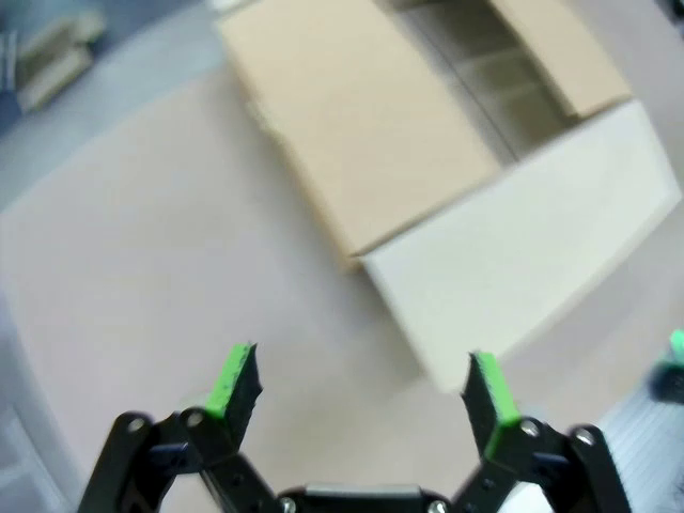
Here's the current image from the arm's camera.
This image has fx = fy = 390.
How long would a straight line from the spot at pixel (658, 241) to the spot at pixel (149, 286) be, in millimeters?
approx. 622 millimeters
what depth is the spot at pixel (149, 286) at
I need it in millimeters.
approx. 356 millimeters
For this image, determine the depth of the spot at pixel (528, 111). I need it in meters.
approx. 0.396 meters
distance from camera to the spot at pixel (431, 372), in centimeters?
approx. 26.7 centimeters
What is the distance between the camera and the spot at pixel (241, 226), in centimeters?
approx. 37.0 centimeters
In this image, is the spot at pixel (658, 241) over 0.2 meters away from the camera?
yes
